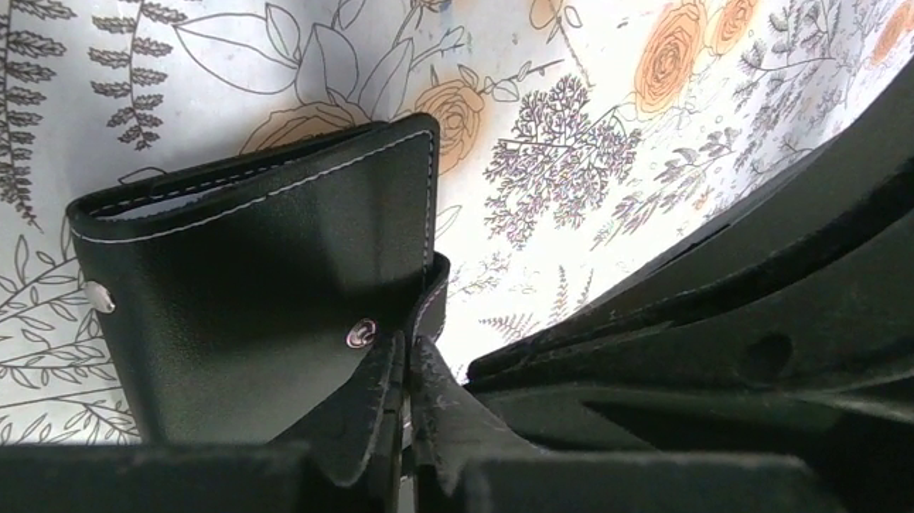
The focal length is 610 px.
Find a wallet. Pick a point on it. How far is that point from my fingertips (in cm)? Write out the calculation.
Where the fingertips would meet: pixel (404, 346), depth ~ 14.9 cm
Wallet: pixel (258, 256), depth ~ 11.9 cm
Ahead = object depth - fingertip depth = 11.9 - 14.9 = -3.0 cm
Right of the fingertips ~ -2.8 cm
Down from the fingertips ~ -2.1 cm
Distance = sqrt(ahead**2 + right**2 + down**2) = sqrt((-3.0)**2 + (-2.8)**2 + (-2.1)**2) = 4.6 cm
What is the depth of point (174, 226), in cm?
10.3
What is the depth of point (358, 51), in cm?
12.8
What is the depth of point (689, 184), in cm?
28.1
